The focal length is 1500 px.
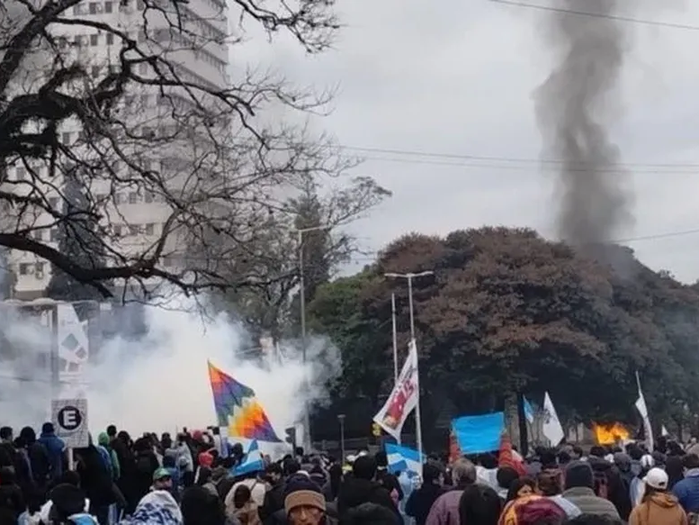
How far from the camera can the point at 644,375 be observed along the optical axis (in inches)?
2214

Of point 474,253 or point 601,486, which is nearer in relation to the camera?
point 601,486

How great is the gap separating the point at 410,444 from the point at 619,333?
28.3 feet

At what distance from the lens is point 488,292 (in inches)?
2093

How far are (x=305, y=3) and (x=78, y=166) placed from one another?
2792 millimetres

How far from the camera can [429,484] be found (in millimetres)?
13673

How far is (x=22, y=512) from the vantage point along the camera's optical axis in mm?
11228

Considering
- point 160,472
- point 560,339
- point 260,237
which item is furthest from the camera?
point 560,339

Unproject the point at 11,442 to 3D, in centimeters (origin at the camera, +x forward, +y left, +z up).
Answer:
(1835, 411, -219)

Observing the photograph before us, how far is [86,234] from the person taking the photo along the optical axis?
17.9m

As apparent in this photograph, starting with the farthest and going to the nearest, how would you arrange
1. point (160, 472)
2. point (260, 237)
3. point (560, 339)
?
point (560, 339) > point (260, 237) > point (160, 472)

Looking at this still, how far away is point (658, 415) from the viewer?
58221 millimetres

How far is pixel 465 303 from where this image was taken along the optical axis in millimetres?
52626

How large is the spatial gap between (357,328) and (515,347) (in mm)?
7312

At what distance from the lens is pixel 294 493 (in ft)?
25.6

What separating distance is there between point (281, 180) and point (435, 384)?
3780 cm

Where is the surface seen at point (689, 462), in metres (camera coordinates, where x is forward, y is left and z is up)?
(14.35, -3.27, -1.92)

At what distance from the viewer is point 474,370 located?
5174 centimetres

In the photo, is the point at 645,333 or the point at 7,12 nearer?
the point at 7,12

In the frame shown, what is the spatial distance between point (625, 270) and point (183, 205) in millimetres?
50733

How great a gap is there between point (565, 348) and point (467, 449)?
3044 centimetres

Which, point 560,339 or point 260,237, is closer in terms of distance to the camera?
point 260,237

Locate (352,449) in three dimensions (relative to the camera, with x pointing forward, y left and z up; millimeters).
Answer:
(57019, -103, -7109)
